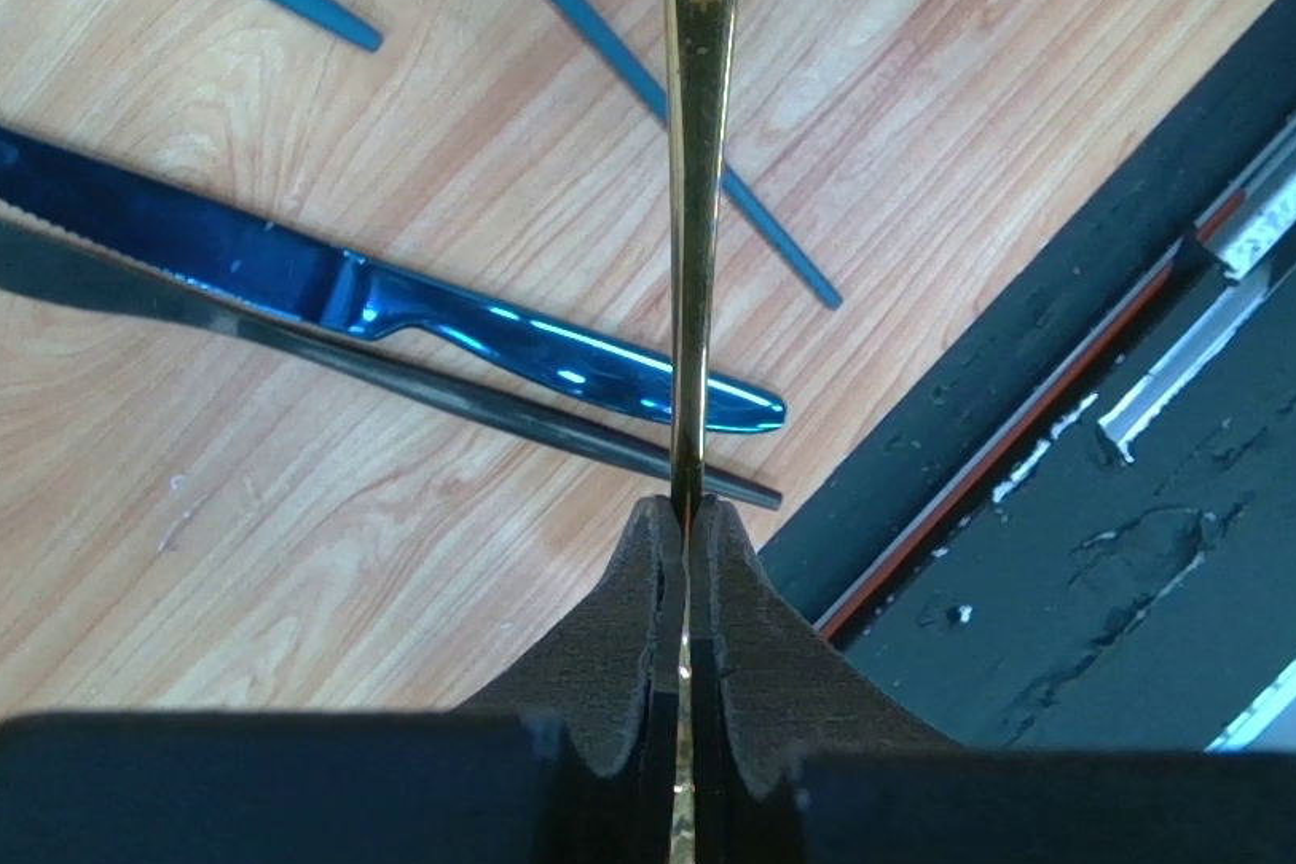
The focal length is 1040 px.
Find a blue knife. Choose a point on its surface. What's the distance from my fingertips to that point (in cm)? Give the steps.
Where the fingertips would meet: at (688, 530), depth ≈ 14.9 cm
Blue knife: at (300, 278), depth ≈ 23.7 cm
Forward = object depth - fingertip depth = 23.7 - 14.9 = 8.8 cm
Right of the fingertips ≈ -8.9 cm
Down from the fingertips ≈ -4.6 cm
Distance = √(forward² + right² + down²) = √(8.8² + (-8.9)² + (-4.6)²) = 13.3 cm
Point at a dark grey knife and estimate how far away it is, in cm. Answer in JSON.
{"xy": [2, 254], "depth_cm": 22.7}
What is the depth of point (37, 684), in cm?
25.5
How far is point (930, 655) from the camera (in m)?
0.30
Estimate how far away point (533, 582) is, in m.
0.27
